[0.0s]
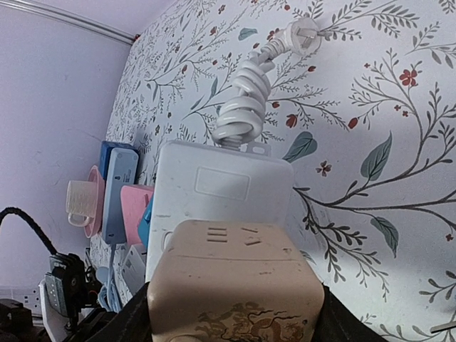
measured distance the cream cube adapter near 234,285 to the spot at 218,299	7 millimetres.
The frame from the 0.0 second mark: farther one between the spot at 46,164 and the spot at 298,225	The spot at 46,164.
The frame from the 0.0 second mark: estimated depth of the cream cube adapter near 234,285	66 millimetres.
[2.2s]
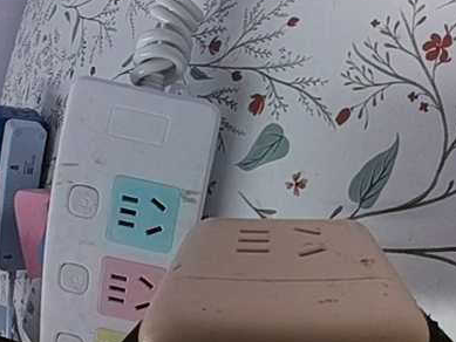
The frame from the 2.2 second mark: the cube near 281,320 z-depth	68 millimetres.
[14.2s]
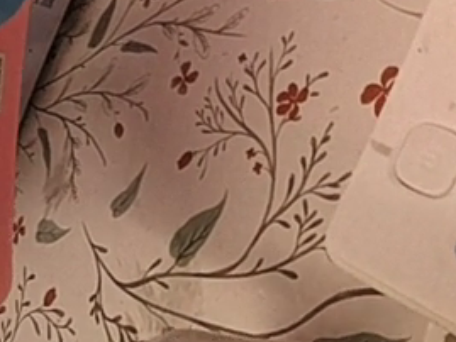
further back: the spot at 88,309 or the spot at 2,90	The spot at 88,309.
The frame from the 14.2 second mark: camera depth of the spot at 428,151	121 millimetres.
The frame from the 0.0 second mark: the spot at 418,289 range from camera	97 millimetres.
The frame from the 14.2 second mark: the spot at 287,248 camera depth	176 millimetres.
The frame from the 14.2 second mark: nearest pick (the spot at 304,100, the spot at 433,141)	The spot at 433,141.
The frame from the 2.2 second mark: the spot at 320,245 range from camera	98 millimetres.
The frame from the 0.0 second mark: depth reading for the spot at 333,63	164 millimetres.
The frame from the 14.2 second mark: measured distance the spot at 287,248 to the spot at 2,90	95 millimetres.
